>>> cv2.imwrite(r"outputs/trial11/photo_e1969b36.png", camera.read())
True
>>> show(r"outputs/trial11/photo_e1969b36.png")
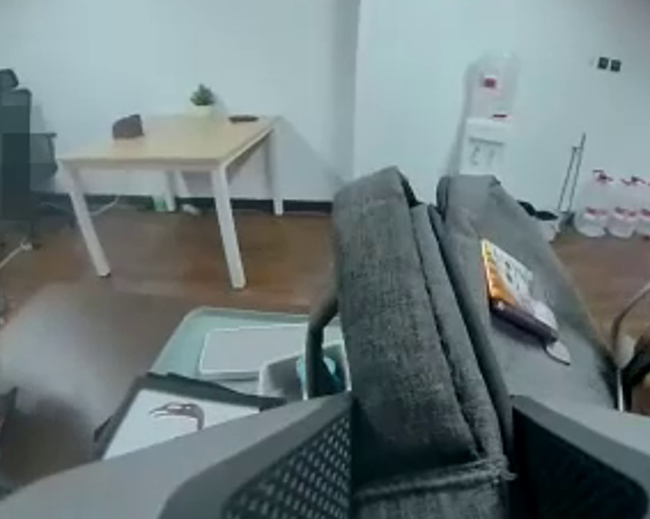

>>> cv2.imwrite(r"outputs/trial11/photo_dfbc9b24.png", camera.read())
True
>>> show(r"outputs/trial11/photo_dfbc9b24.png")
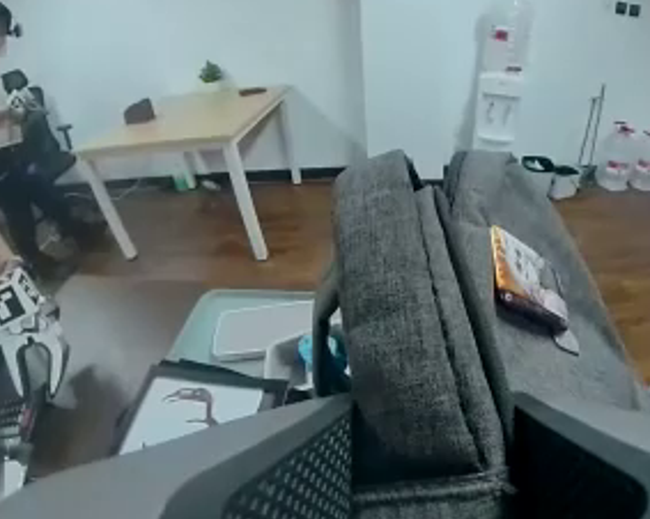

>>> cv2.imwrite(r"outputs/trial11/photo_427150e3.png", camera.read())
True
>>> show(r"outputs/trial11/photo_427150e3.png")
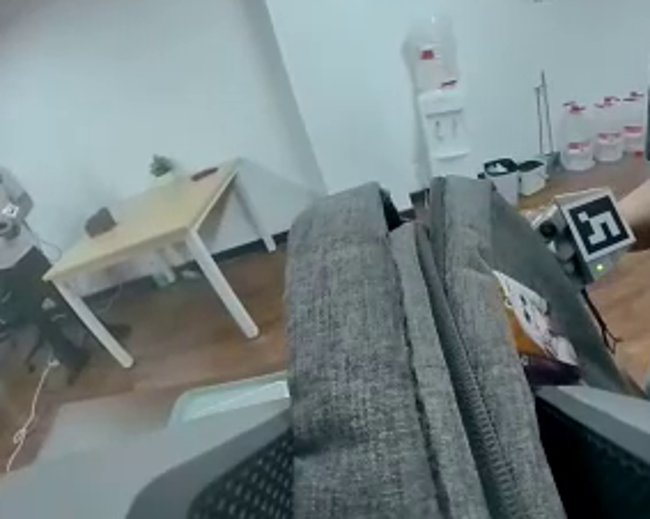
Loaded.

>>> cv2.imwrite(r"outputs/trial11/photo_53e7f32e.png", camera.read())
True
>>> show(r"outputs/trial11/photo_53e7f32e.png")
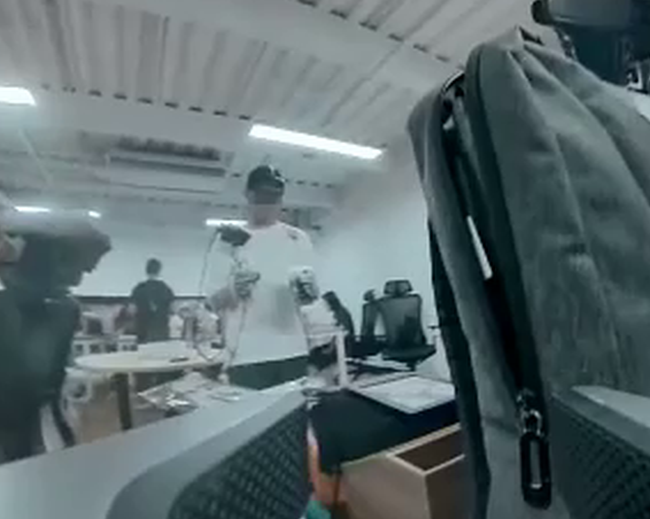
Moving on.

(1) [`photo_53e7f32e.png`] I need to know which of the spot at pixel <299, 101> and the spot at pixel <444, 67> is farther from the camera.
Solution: the spot at pixel <299, 101>
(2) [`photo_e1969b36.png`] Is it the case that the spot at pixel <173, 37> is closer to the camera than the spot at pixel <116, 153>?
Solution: no
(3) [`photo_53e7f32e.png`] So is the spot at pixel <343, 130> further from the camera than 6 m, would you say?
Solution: no
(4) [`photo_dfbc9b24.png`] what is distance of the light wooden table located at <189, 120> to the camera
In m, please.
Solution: roughly 1.80 m
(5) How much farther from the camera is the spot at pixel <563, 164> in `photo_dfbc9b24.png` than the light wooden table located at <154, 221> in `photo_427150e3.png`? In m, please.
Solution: 0.41 m
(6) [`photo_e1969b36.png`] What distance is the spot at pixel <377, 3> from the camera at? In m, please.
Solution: roughly 1.67 m
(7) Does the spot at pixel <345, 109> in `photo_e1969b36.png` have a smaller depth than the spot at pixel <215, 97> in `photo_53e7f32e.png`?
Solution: yes
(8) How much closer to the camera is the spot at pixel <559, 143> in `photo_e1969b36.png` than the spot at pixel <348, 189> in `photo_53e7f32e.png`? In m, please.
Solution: 3.23 m
